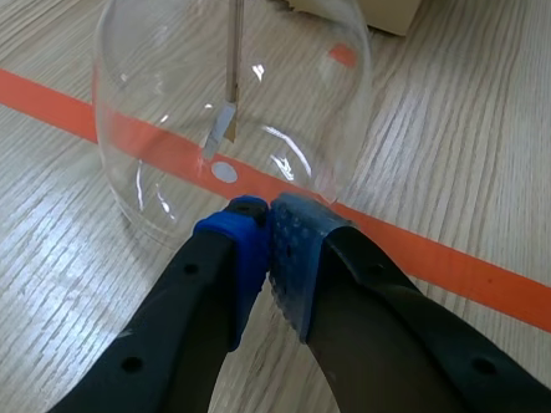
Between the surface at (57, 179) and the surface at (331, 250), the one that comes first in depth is the surface at (331, 250).
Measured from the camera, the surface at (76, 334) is 16 cm away.
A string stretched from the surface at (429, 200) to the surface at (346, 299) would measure 14 cm.
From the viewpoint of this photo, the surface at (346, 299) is 9 cm away.
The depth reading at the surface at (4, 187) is 19 cm.
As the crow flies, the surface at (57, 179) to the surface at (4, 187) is 2 cm.
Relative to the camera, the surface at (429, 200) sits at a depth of 22 cm.
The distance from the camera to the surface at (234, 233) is 10 cm.
